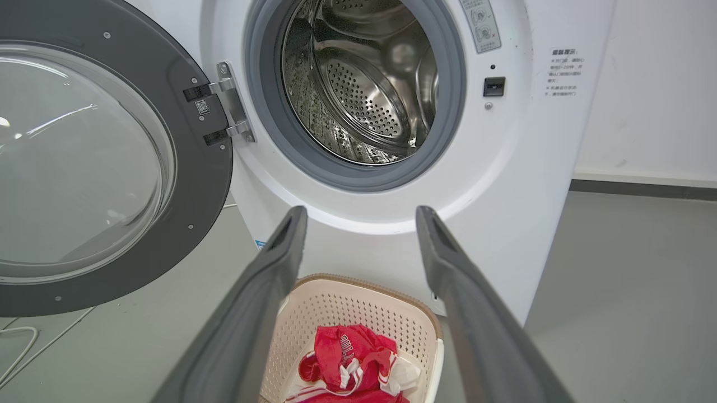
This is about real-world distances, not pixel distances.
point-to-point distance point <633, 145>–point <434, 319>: 32.4 inches
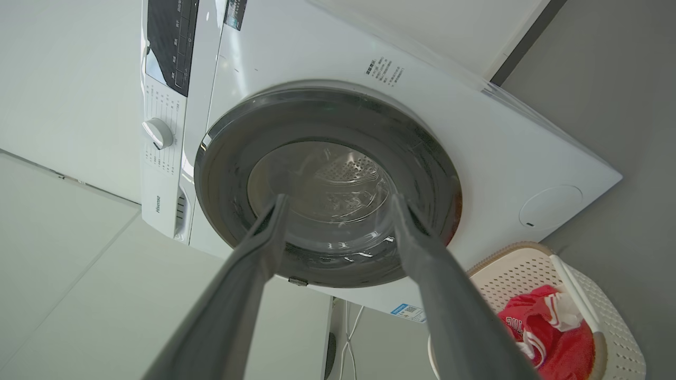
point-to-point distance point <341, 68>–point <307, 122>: 3.6 inches
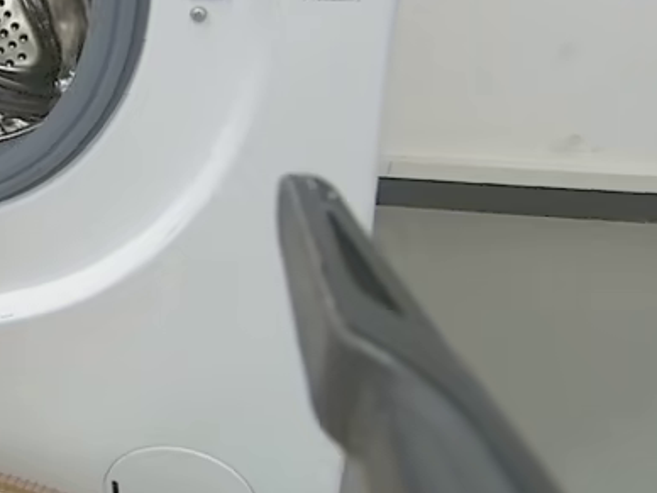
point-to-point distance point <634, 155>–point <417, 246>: 11.3 inches
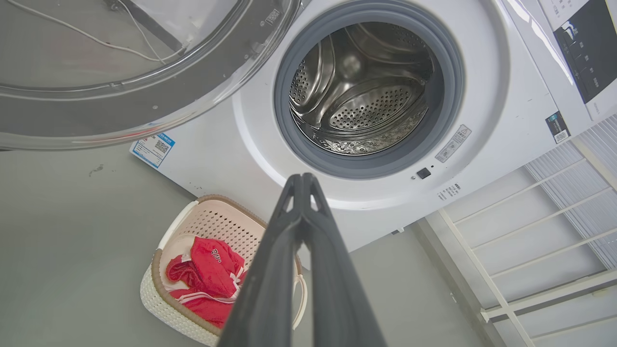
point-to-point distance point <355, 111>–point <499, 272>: 72.4 inches
